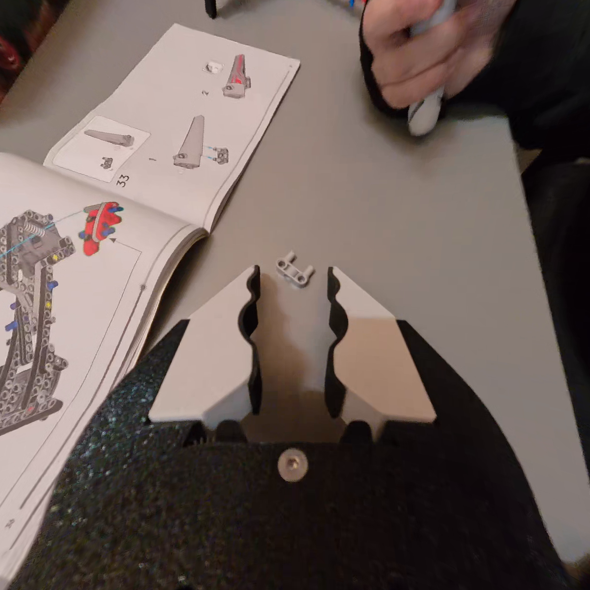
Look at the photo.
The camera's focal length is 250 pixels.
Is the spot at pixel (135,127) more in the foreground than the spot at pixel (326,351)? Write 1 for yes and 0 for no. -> 0
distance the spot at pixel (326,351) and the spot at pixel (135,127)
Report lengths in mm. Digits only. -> 221
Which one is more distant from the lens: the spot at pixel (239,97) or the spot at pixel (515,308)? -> spot at pixel (239,97)
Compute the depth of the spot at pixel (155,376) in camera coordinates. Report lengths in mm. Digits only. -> 72
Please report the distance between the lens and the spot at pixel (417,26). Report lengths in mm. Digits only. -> 153
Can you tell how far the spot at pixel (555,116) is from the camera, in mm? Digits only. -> 215
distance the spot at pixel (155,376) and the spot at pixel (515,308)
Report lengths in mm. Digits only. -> 217
